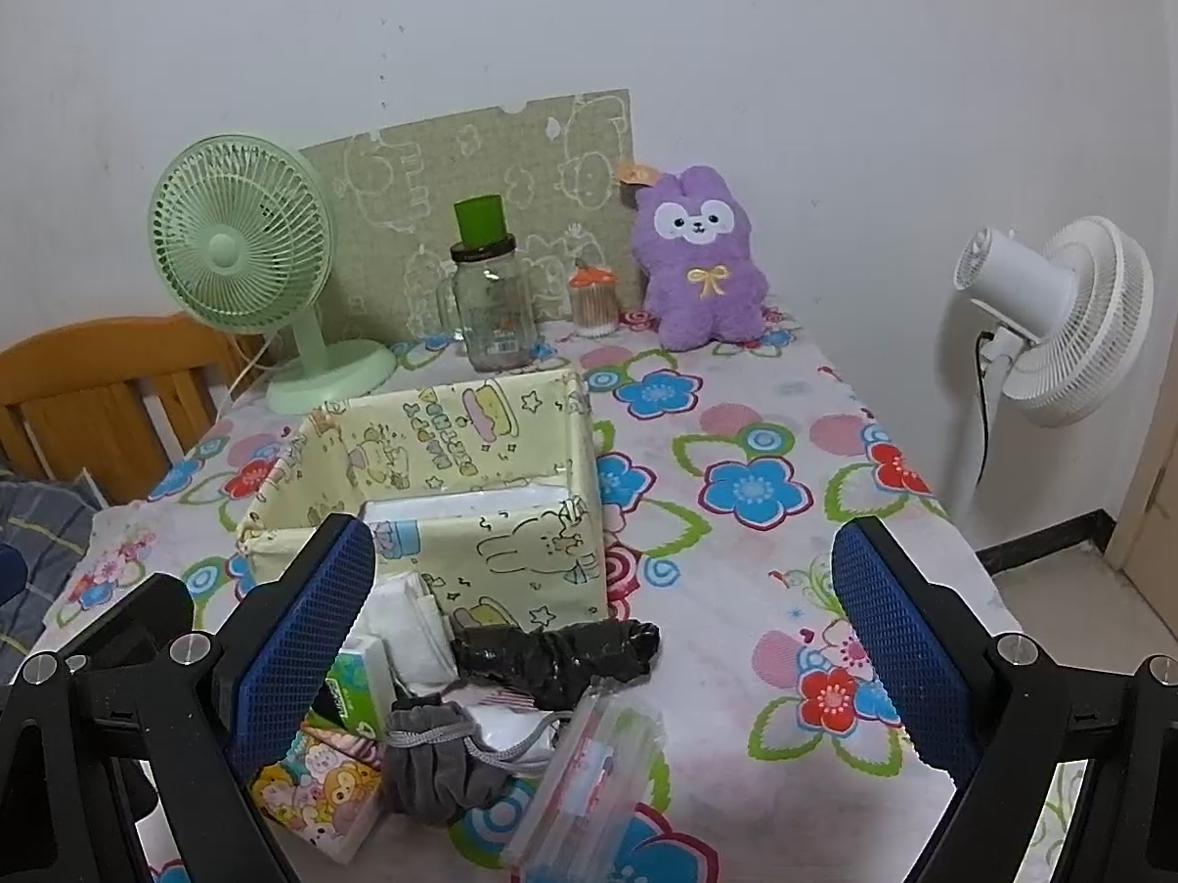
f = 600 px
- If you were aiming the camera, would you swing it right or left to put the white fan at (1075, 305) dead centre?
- Right.
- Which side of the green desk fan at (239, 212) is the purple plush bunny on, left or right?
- Right.
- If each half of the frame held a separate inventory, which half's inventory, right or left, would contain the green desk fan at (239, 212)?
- Left.
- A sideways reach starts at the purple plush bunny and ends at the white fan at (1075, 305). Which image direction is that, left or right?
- Right.
